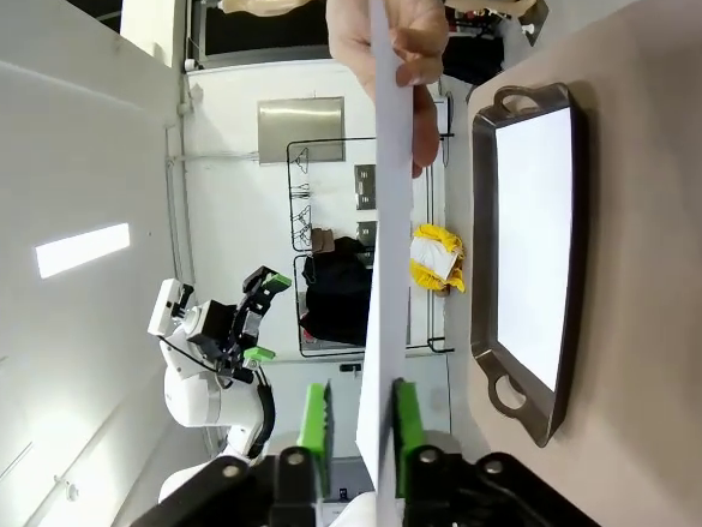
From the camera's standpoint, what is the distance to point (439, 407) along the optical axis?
4675 mm

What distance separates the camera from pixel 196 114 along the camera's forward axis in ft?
13.564

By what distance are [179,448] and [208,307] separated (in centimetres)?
376.3

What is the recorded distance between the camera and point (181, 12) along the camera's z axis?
12.433ft

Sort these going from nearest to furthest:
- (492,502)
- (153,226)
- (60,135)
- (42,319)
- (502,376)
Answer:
(492,502)
(502,376)
(42,319)
(60,135)
(153,226)

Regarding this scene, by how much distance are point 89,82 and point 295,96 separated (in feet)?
7.204

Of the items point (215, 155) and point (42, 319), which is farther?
point (215, 155)

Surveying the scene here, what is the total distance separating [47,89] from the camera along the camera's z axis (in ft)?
6.142

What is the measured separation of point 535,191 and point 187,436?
421.3 cm

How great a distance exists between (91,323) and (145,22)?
312.0cm

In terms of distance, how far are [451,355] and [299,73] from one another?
3.327 metres

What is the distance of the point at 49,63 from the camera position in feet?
6.009

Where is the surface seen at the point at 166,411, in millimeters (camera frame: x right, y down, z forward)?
(-1641, 1289, 3431)

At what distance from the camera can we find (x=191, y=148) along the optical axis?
4.192m

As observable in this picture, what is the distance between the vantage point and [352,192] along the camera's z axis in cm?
428.6

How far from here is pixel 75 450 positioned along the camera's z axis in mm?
2010

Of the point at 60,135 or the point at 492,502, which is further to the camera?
the point at 60,135

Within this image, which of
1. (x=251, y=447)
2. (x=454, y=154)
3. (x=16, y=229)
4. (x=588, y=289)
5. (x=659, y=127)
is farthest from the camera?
(x=454, y=154)

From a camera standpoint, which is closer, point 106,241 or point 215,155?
point 106,241

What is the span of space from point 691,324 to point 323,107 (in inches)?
166.62

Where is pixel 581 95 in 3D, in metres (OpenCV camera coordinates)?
(0.222, -0.166, 0.358)

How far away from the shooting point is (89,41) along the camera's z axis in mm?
2213

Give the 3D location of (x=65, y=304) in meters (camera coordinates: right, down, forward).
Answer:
(-1.675, 0.222, 2.143)
